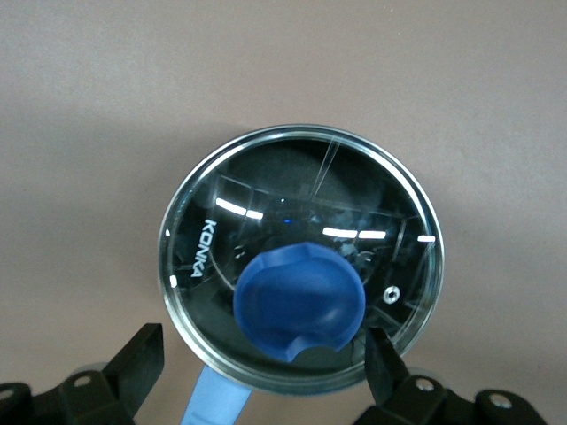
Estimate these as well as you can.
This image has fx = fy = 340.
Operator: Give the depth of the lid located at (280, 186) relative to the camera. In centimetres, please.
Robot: I'd say 25 centimetres.
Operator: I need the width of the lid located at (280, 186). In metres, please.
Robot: About 0.18 metres across.
